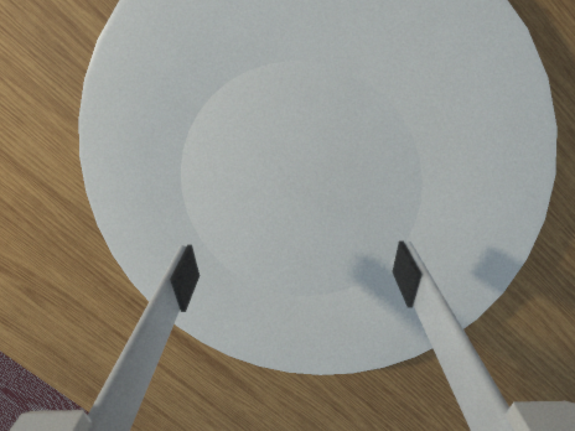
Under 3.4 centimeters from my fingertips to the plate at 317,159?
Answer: no
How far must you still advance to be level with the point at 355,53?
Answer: 6.4 centimeters
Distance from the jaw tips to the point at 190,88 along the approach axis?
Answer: 7.6 centimeters
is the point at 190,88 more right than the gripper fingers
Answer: no
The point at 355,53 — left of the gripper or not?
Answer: no
